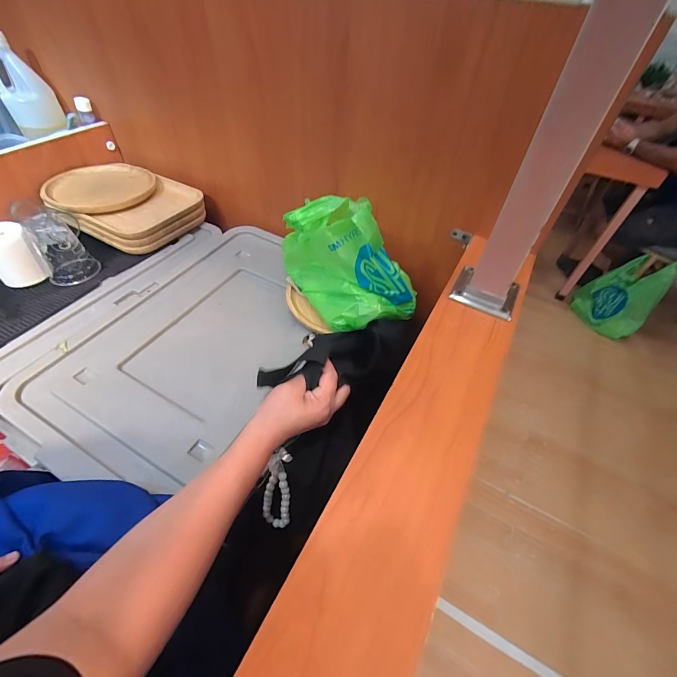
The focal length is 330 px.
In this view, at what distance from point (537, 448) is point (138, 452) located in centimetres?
140.4

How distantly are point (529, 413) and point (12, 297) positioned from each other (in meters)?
1.701

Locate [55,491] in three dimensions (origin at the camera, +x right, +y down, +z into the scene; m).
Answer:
(-0.342, 0.185, 0.403)

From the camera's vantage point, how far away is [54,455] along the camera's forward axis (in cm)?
47.1

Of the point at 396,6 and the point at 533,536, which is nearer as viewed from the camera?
the point at 396,6

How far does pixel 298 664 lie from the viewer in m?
0.236

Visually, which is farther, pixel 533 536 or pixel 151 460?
pixel 533 536

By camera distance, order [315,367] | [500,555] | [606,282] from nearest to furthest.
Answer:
[315,367] < [500,555] < [606,282]

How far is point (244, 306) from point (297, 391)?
368mm

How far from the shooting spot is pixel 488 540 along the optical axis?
107.7 centimetres

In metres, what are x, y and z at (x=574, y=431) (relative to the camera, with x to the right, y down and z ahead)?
(0.971, 0.381, 1.373)

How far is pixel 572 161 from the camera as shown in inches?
13.34

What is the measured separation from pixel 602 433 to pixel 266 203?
5.204 feet

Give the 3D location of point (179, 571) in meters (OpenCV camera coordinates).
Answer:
(-0.134, 0.196, 0.281)

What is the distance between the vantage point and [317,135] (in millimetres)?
852

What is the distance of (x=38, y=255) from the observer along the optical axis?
68.4 centimetres

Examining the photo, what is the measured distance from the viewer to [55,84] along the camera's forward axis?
927 mm

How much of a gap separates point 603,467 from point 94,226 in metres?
1.815

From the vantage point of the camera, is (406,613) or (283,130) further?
(283,130)

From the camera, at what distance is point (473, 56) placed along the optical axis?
1.473 ft

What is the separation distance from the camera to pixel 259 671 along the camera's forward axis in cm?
23.1

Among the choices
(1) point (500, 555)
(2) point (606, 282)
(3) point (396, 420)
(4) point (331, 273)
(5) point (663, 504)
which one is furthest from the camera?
(2) point (606, 282)

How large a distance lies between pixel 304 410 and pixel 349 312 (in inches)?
9.14
